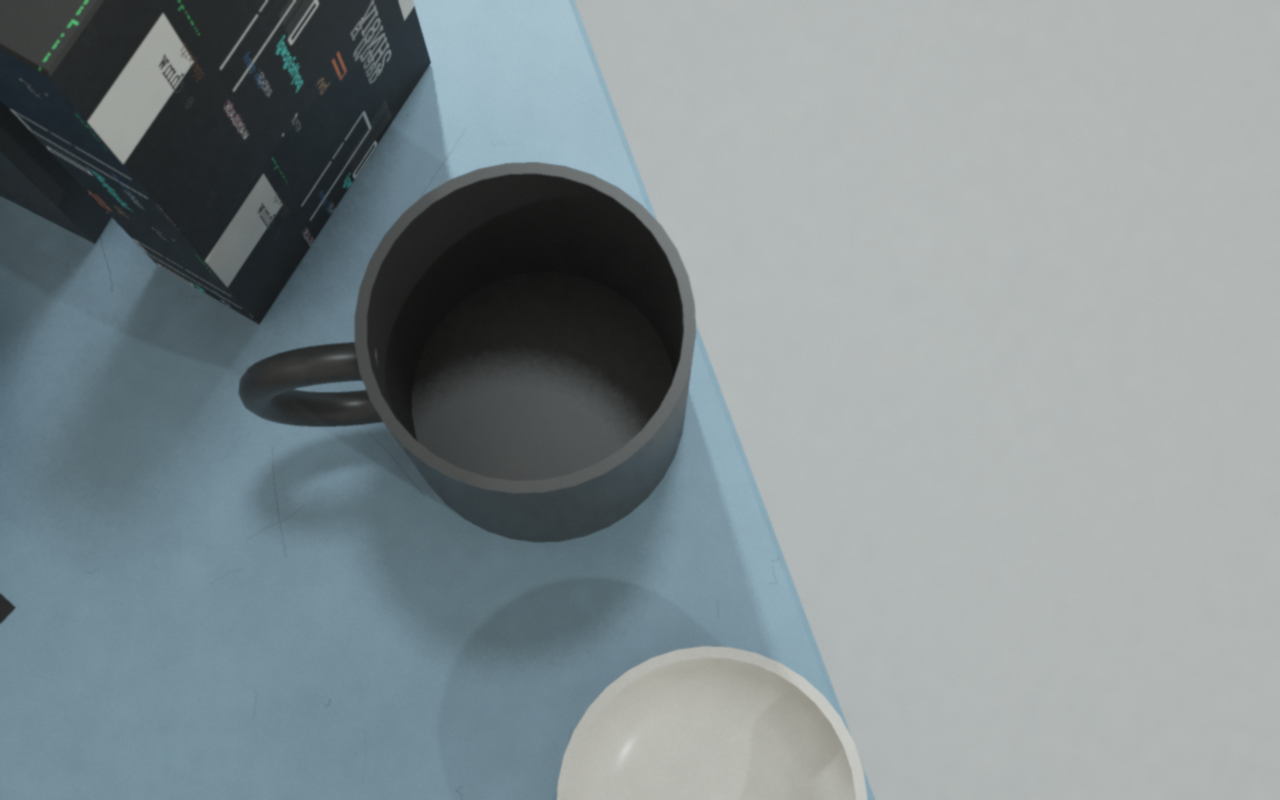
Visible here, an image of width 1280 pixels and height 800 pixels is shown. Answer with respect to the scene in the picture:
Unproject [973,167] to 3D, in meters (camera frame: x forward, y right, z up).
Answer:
(1.428, 0.275, 0.192)

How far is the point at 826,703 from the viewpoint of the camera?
471mm

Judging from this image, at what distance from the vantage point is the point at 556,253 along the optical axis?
1.631ft

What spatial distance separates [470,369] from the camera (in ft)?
1.674

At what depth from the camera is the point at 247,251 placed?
476 mm

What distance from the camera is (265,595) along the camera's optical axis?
50.0 centimetres

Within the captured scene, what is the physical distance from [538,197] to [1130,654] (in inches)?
39.96

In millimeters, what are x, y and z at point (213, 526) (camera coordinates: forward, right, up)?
(504, -124, -37)

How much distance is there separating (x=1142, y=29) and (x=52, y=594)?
1181 mm

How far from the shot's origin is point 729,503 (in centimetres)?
50.6

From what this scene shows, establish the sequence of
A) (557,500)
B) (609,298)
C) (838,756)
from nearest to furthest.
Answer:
1. (557,500)
2. (838,756)
3. (609,298)

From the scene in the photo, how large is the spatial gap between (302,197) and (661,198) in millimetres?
943

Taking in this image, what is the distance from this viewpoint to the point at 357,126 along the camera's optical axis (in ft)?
1.651

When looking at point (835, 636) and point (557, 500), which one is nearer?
point (557, 500)

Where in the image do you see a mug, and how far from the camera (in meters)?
(513,351), 0.511 meters

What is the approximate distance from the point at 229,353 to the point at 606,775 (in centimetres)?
16.7

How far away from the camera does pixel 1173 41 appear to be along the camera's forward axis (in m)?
1.452

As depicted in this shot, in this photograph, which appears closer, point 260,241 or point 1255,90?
point 260,241
